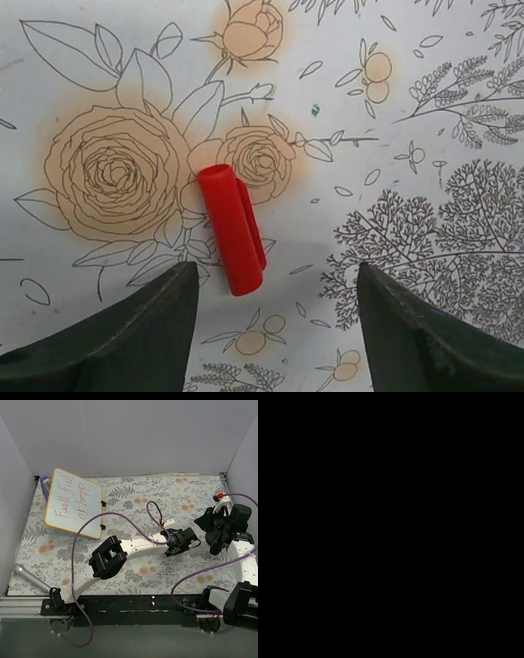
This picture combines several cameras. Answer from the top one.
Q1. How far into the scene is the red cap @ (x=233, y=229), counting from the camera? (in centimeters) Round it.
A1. The red cap @ (x=233, y=229) sits about 14 cm away.

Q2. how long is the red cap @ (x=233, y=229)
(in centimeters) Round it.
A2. around 4 cm

